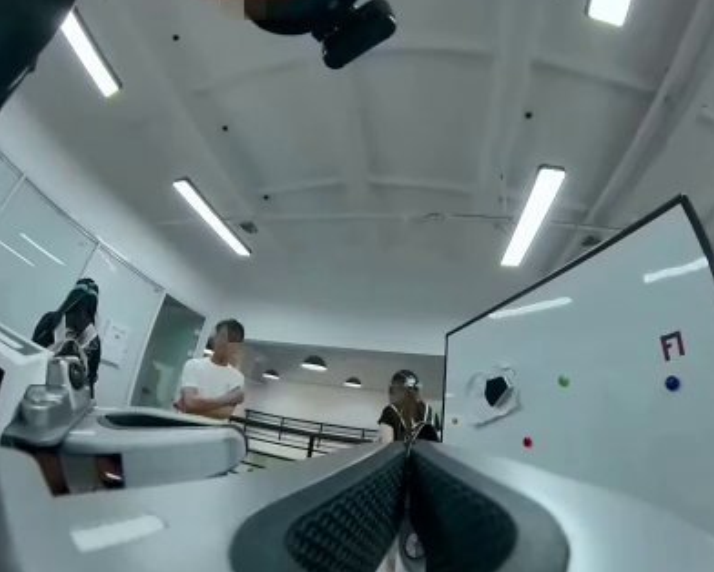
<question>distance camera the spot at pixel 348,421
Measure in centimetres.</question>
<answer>493.8 cm.</answer>
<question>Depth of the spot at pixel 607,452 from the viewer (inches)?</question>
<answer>16.0 in.</answer>
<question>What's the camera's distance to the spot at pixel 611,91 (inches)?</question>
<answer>56.0 in.</answer>
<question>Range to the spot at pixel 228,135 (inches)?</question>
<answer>112.3 in.</answer>
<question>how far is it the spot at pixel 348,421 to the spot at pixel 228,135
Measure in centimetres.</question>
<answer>489.7 cm.</answer>
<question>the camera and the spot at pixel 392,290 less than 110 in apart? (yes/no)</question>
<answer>No.</answer>
